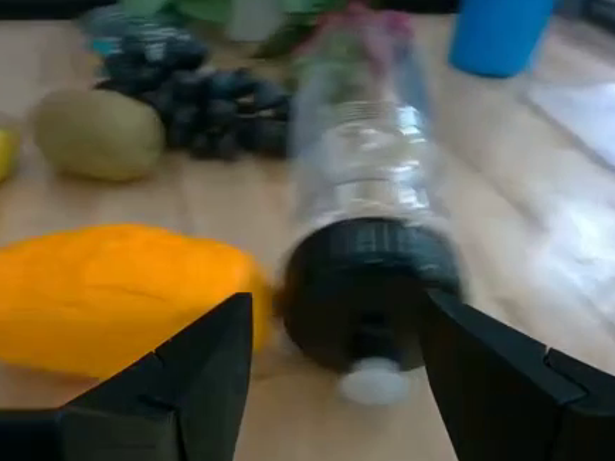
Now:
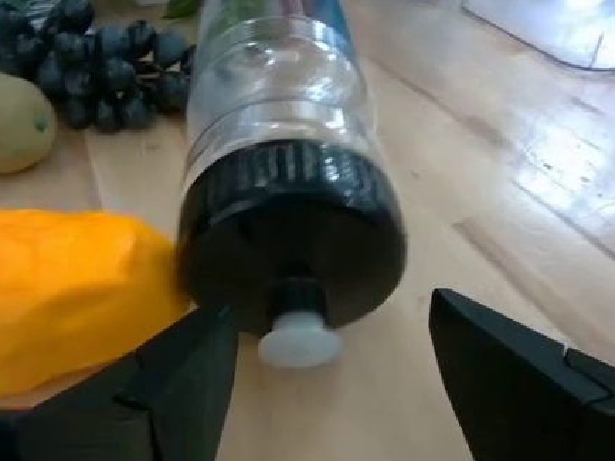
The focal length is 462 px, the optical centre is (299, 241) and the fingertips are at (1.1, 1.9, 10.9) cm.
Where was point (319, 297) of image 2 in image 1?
[393, 346]
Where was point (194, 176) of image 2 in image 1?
[302, 233]
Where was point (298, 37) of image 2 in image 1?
[394, 122]
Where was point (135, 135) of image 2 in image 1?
[224, 165]
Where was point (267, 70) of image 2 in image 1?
[367, 150]
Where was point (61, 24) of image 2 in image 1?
[178, 63]
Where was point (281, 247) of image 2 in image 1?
[373, 304]
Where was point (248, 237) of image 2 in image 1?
[345, 294]
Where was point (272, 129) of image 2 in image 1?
[371, 206]
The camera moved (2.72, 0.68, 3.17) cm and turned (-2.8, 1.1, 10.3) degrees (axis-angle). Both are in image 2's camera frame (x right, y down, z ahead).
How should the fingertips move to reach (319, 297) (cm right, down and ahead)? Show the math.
In image 1: (393, 346)
Lens distortion: small
With the camera's turn undone = (393, 346) rotated by (2.8, -1.1, -10.3) degrees = (398, 305)
Shift in x = 398 − 319 = 79 px
Pixels from centre = 398 − 299 = 99 px
Depth = (focal length × move right − pixels from centre × move ahead) ÷ shift = (462 × 2.72 − 99 × 3.17) ÷ 79 = (1256.64 − 313.83) ÷ 79 = 942.81 ÷ 79 = 11.9 cm
Right of the camera = (x − centre x) × depth ÷ focal length = (319 − 299) × 11.9 ÷ 462 = 0.5 cm
Down from the camera = (y − centre y) × depth ÷ focal length = (297 − 241) × 11.9 ÷ 462 = 1.4 cm
From the fingertips = (right, down, depth) − fingertips = (0.5, 1.4, 11.9) − (1.1, 1.9, 10.9) = (-0.6, -0.5, 1.0) cm
Would the fingertips close on that exact spot? maybe
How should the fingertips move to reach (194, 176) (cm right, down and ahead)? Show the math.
In image 1: (302, 233)
Lens distortion: small
With the camera's turn undone = (302, 233) rotated by (2.8, -1.1, -10.3) degrees = (290, 211)
Shift in x = 290 − 194 = 96 px
Pixels from centre = 290 − 299 = -9 px
Depth = (focal length × move right − pixels from centre × move ahead) ÷ shift = (462 × 2.72 − (-9) × 3.17) ÷ 96 = (1256.64 − (-28.53)) ÷ 96 = 1285.17 ÷ 96 = 13.4 cm
Right of the camera = (x − centre x) × depth ÷ focal length = (194 − 299) × 13.4 ÷ 462 = -3.0 cm
Down from the camera = (y − centre y) × depth ÷ focal length = (176 − 241) × 13.4 ÷ 462 = -1.9 cm
From the fingertips = (right, down, depth) − fingertips = (-3.0, -1.9, 13.4) − (1.1, 1.9, 10.9) = (-4.1, -3.8, 2.5) cm
Would the fingertips close on that exact spot? no
